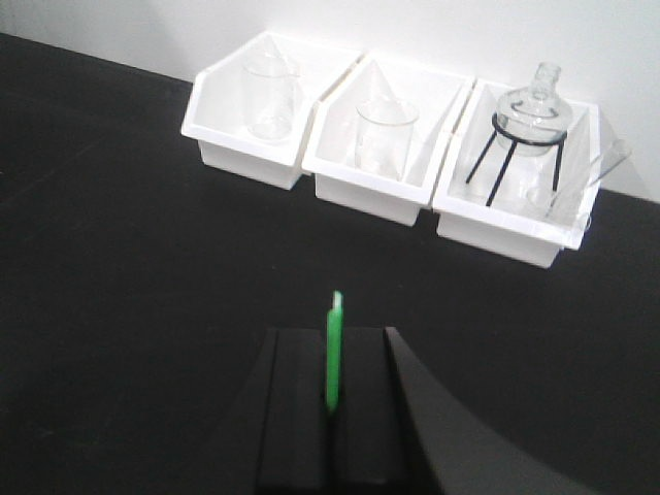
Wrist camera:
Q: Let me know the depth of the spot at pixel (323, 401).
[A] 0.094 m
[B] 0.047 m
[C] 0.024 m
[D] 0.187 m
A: A
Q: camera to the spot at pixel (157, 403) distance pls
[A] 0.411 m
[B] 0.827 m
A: A
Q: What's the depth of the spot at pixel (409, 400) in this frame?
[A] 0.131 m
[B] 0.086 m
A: B
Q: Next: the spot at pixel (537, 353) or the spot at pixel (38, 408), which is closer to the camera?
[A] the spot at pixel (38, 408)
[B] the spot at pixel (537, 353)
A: A
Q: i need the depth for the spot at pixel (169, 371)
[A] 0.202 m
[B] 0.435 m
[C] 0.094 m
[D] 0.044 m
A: B
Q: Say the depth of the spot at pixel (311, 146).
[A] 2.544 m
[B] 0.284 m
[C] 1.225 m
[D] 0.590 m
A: D
